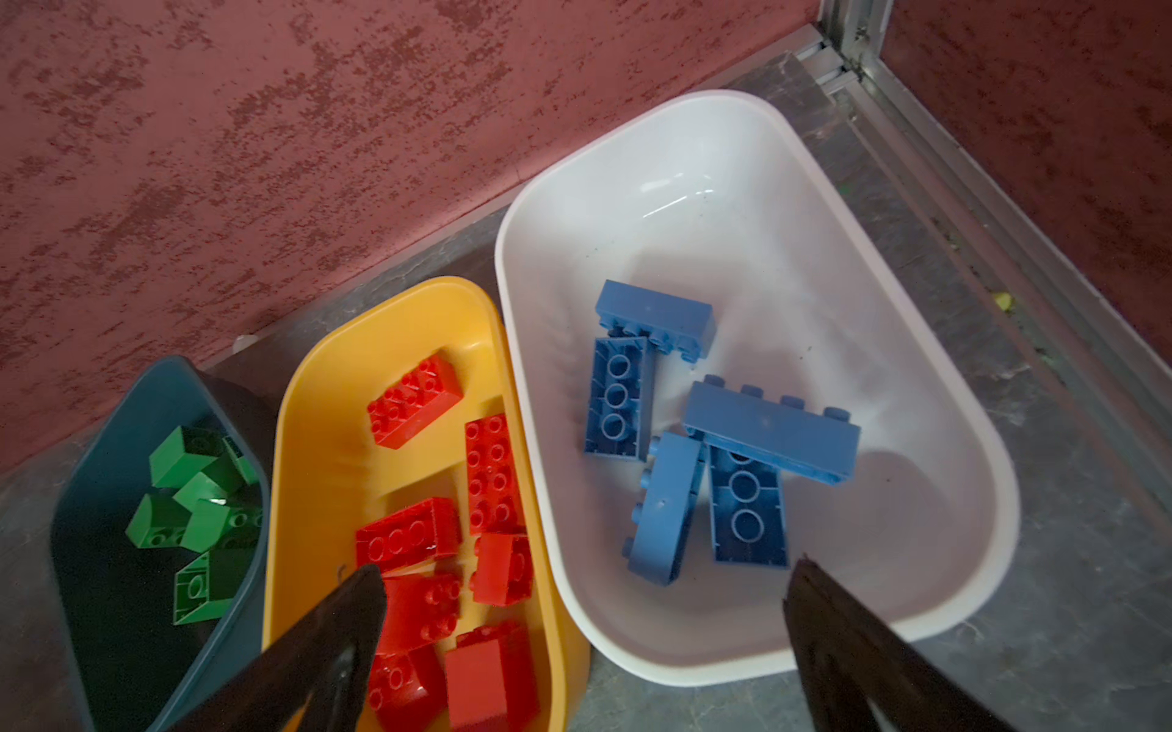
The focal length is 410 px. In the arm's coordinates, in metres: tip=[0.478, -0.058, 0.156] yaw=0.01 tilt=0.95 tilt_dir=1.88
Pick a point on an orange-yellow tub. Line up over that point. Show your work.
Orange-yellow tub: pixel (324, 444)
Spot straight below the gripper: (664, 571)
Error right in the picture ≈ -0.221 m
Error up in the picture ≈ 0.071 m
Picture right, in the arm's axes = (cos(yaw), sin(yaw)) = (cos(0.01), sin(0.01)) = (1.000, 0.010)
Picture up, in the arm's axes = (-sin(yaw), cos(yaw)) = (-0.010, 1.000)
Move = error right × picture right + error up × picture up = -0.221 × (1.000, 0.010) + 0.071 × (-0.010, 1.000) = (-0.222, 0.069) m
New position = tip + move = (0.478, -0.058) + (-0.222, 0.069) = (0.256, 0.011) m
Distance to move = √((-0.222)² + 0.069²) = 0.232 m
Already lined up (within 0.02 m)? 0.232 ≥ 0.02, so no
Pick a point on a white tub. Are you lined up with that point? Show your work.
White tub: pixel (824, 190)
Spot straight below the gripper: (664, 571)
Error right in the picture ≈ 0.091 m
Error up in the picture ≈ 0.141 m
Picture right, in the arm's axes = (cos(yaw), sin(yaw)) = (cos(0.01), sin(0.01)) = (1.000, 0.010)
Picture up, in the arm's axes = (-sin(yaw), cos(yaw)) = (-0.010, 1.000)
Move = error right × picture right + error up × picture up = 0.091 × (1.000, 0.010) + 0.141 × (-0.010, 1.000) = (0.090, 0.142) m
New position = tip + move = (0.478, -0.058) + (0.090, 0.142) = (0.568, 0.084) m
Distance to move = √(0.090² + 0.142²) = 0.168 m
Lined up (within 0.02 m)? 0.168 ≥ 0.02, so no
